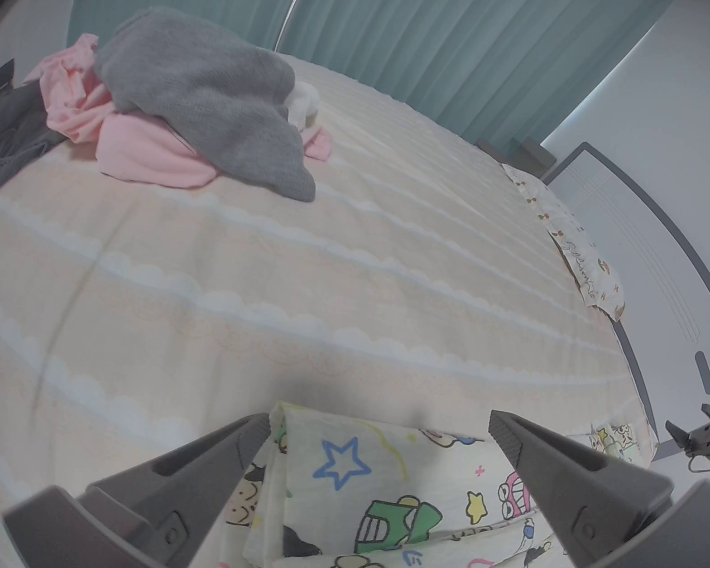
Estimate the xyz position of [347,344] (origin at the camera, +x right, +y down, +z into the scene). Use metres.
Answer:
(-0.005, 0.039, 0.150)

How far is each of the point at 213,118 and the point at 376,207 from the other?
179 mm

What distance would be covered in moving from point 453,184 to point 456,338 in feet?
1.212

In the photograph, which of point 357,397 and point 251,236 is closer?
point 357,397

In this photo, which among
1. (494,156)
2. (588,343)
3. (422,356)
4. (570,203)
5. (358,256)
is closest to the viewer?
(422,356)

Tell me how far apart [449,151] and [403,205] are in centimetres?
49.5

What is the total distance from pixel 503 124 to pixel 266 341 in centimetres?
178.7

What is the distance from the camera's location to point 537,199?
72.6 centimetres

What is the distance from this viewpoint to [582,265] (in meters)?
0.508

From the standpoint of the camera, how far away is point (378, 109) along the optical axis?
23.13 inches

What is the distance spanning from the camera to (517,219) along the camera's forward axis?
0.534 metres

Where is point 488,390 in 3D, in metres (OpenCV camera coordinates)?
(0.116, 0.093, 0.174)

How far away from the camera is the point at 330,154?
0.294 m

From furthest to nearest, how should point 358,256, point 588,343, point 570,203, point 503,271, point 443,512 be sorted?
point 570,203
point 588,343
point 503,271
point 358,256
point 443,512

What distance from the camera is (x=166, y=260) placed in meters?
0.133

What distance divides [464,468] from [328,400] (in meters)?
0.098

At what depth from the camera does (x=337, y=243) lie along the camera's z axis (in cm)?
20.0

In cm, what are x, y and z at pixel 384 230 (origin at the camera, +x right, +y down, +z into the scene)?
(2.9, -5.5, 23.8)

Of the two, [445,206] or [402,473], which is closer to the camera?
[402,473]

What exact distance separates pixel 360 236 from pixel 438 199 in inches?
7.86

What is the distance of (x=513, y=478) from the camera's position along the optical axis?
0.118 meters

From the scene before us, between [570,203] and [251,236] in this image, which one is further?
[570,203]

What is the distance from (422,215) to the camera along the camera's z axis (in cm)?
29.2
